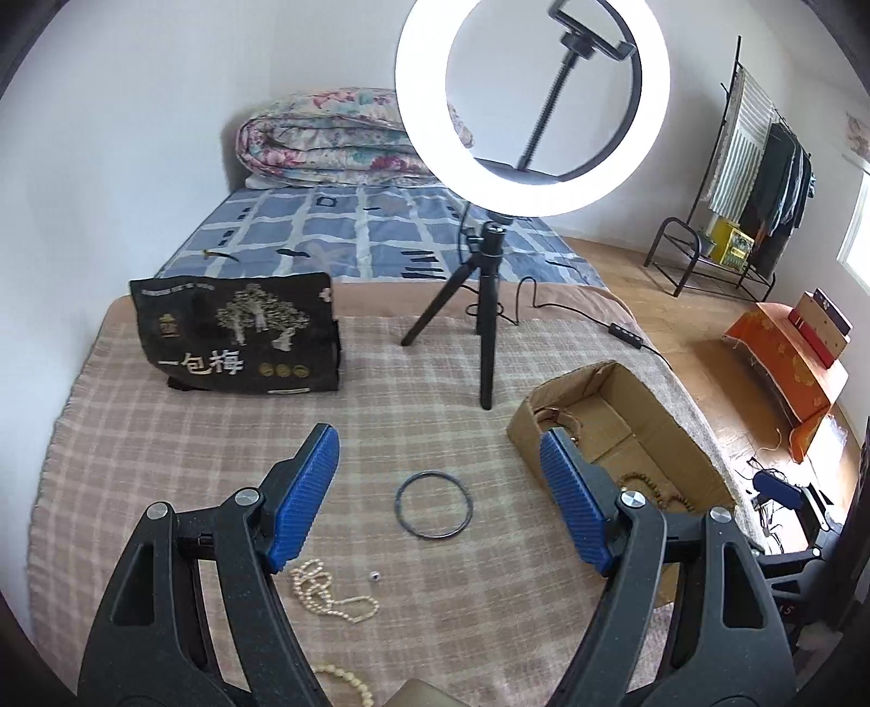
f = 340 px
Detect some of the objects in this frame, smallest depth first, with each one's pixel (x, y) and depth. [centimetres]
ring light: [407, 60], 15.3 cm
pearl necklace: [311, 584], 20.7 cm
black snack bag: [276, 335], 30.5 cm
cardboard box: [626, 430], 36.7 cm
floral quilt: [352, 136], 85.9 cm
black clothes rack: [678, 231], 162.1 cm

